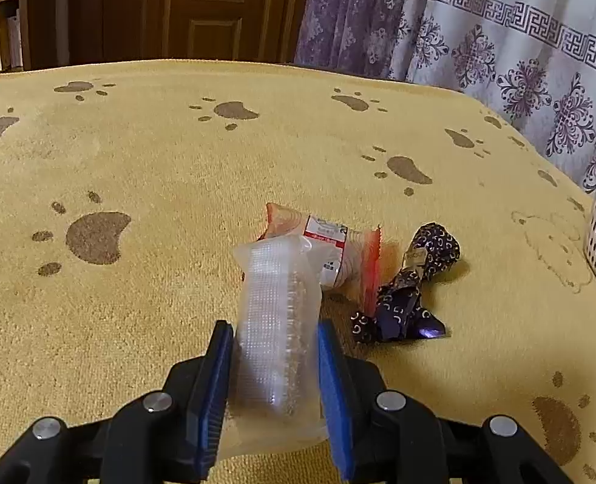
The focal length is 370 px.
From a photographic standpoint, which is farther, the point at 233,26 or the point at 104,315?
the point at 233,26

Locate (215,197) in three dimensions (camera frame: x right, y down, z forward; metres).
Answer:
(-0.053, -0.029, 0.235)

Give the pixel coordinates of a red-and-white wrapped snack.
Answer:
[323, 244]

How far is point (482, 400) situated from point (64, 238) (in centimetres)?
23.9

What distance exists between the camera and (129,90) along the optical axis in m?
0.33

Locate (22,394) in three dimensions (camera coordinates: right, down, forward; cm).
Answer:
(-11.4, 6.5, 11.5)

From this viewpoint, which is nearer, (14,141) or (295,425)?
(295,425)

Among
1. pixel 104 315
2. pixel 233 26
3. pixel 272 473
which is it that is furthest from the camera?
pixel 233 26

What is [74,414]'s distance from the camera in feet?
0.39

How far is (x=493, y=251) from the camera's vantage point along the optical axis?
25.2 centimetres

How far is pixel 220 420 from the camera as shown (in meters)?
0.08

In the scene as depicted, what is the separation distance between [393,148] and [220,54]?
1060mm

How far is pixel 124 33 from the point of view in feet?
3.32

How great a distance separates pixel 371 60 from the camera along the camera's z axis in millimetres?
897

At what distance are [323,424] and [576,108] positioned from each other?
587mm

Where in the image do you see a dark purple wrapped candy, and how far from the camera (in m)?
[405,305], 0.169 m

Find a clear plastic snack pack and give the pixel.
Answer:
[277,320]

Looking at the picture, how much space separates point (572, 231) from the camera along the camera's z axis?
306mm

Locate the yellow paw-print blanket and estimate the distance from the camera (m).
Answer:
[34,320], 0.141 m

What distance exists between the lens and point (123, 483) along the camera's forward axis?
5.1 cm

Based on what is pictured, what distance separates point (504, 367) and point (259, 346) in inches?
5.83
